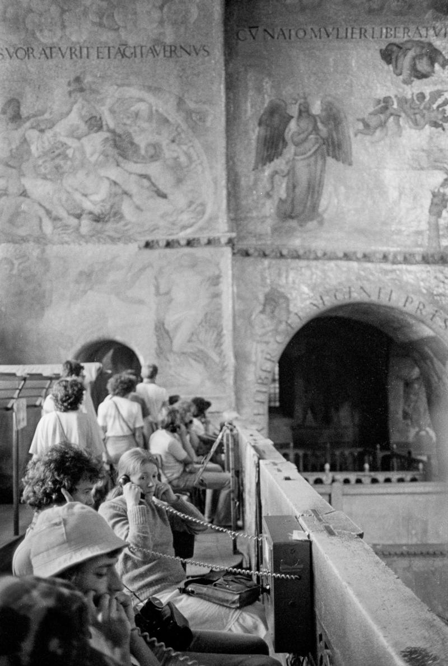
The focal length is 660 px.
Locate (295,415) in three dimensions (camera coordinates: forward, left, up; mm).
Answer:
(19141, -2083, -2383)

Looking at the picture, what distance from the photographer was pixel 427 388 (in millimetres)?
15883

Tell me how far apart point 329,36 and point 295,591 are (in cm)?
1309

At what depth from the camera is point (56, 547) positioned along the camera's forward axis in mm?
1821

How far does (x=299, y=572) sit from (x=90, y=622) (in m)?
2.42

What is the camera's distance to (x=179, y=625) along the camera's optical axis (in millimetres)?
3006

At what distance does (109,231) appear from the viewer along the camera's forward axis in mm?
13391

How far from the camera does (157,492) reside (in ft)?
15.1

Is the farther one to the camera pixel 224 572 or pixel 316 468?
pixel 316 468

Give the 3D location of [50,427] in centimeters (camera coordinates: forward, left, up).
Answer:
(554, 145, -79)

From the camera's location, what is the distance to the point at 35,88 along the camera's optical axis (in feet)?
43.6

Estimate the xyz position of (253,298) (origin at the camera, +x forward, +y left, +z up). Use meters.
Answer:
(13.78, -0.62, 0.71)

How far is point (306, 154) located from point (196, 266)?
11.3ft

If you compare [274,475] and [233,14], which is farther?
[233,14]

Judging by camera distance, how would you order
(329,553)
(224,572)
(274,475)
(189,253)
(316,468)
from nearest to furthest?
(329,553) < (224,572) < (274,475) < (189,253) < (316,468)

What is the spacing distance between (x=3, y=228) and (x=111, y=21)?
4.64 metres

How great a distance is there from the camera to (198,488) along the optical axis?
8.38 metres

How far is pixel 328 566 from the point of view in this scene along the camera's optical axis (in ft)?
10.0

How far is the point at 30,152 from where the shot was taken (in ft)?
43.7

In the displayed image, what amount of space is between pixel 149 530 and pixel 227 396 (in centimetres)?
920

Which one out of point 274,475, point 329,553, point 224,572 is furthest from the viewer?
point 274,475

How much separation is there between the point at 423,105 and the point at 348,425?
8.99 m

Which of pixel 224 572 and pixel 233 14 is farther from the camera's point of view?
pixel 233 14
